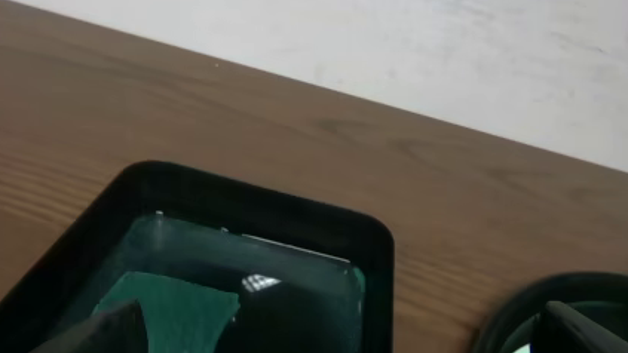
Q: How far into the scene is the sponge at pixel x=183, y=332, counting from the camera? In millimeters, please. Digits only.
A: 250
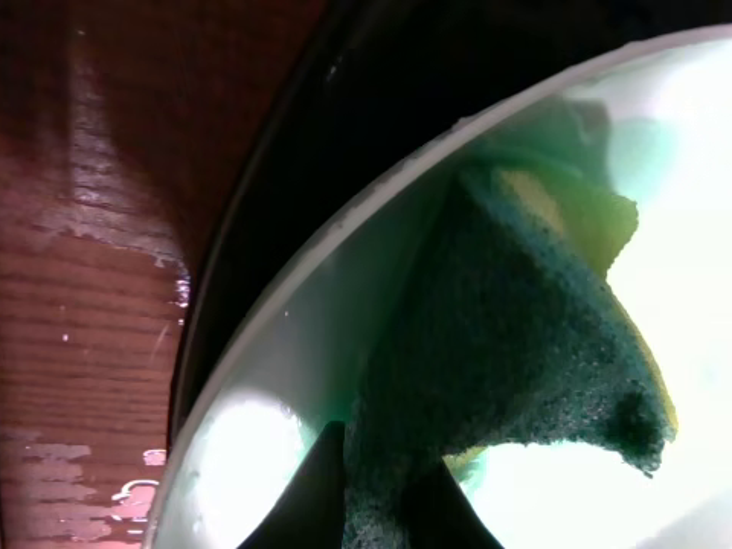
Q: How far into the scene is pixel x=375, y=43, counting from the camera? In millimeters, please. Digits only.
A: 81
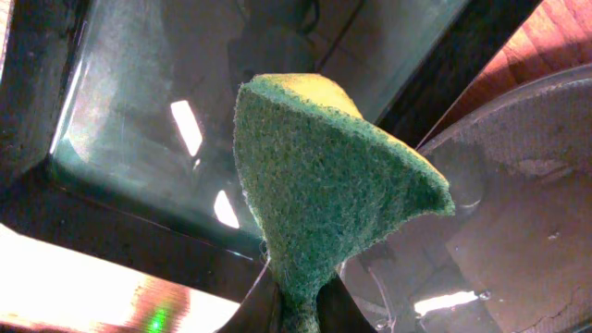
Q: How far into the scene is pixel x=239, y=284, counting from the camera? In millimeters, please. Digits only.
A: 220
